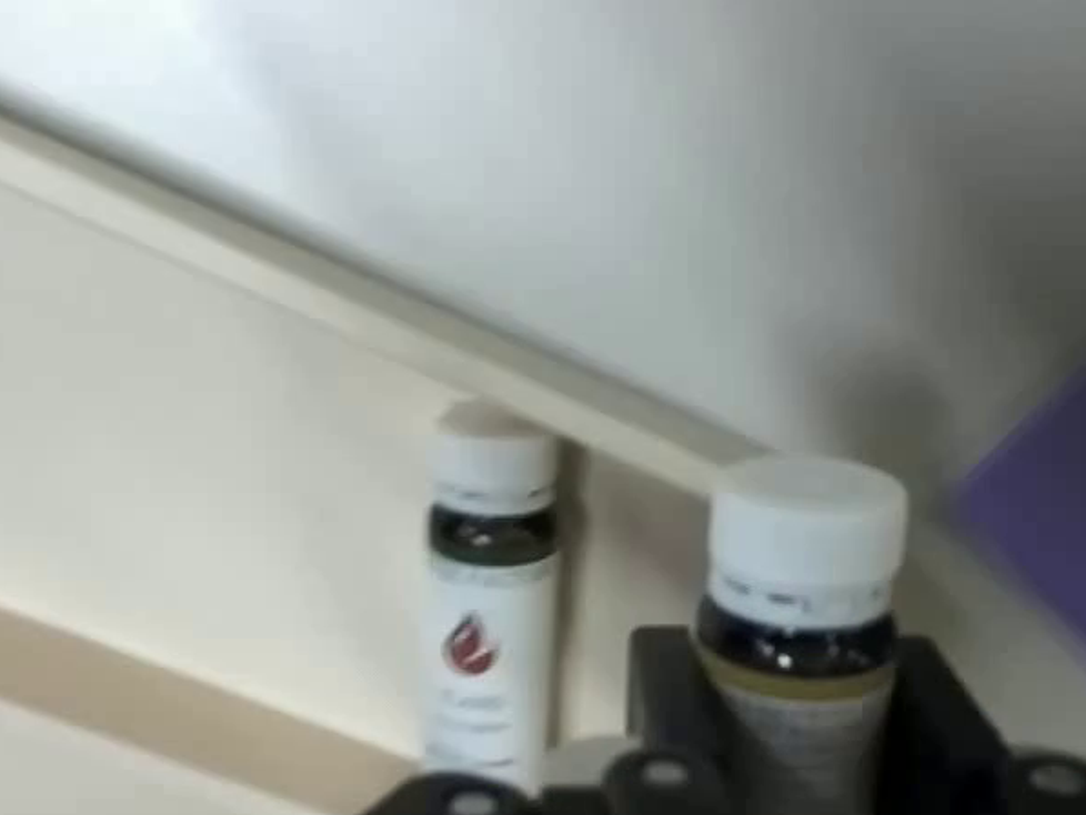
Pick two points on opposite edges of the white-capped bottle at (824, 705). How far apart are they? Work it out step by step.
Physical size ≈ 1.9 cm
Opposite edges: (722, 697), (885, 711)
Apparent size = √((885 - 722)² + (711 - 697)²) = 164 px
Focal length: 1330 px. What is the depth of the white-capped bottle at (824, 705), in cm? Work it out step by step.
Distance = focal length · physical size / apparent size = 1330 · 1.9 / 164 = 15.4 cm
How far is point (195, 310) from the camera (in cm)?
22.8
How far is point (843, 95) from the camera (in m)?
0.221
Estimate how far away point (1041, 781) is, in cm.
12.7
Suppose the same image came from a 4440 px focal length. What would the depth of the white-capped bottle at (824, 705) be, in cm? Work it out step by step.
Distance = focal length · physical size / apparent size = 4440 · 1.9 / 164 = 51.4 cm
